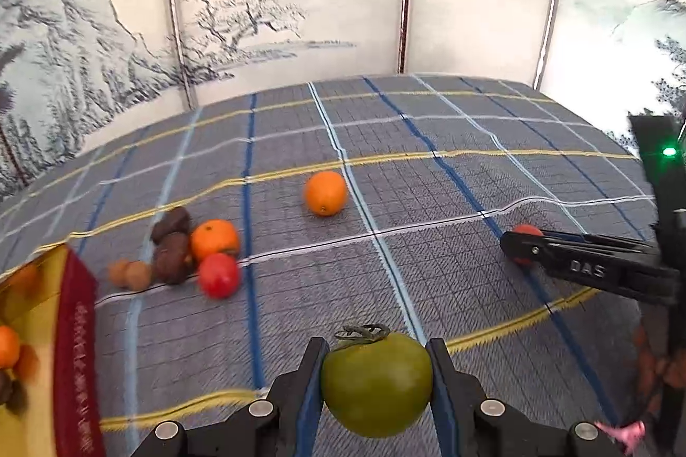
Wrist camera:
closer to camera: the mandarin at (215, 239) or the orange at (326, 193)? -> The mandarin sits closer.
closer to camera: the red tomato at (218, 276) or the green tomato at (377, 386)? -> The green tomato sits closer.
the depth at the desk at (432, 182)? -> Roughly 31.3 cm.
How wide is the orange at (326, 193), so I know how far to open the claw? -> roughly 3.7 cm
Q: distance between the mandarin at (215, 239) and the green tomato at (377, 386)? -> I get 18.3 cm.
